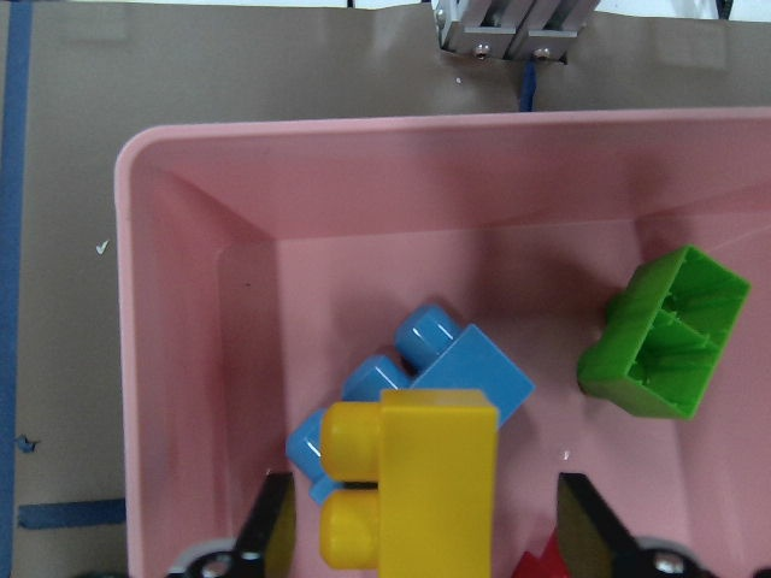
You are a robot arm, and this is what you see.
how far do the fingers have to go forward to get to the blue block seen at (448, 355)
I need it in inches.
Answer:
~2.9 inches
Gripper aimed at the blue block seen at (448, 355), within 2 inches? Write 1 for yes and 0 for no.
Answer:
1
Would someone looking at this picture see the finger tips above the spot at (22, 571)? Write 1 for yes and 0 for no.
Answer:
1
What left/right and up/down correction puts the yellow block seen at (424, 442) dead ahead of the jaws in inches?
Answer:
left by 0.1 inches, up by 0.8 inches
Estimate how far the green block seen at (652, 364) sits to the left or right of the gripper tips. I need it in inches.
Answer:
right by 4.0 inches
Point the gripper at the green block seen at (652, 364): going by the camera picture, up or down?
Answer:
up
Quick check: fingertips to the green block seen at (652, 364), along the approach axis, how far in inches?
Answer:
~3.5 inches
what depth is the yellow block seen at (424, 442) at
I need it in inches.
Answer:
~5.6 inches
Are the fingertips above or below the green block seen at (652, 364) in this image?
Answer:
below
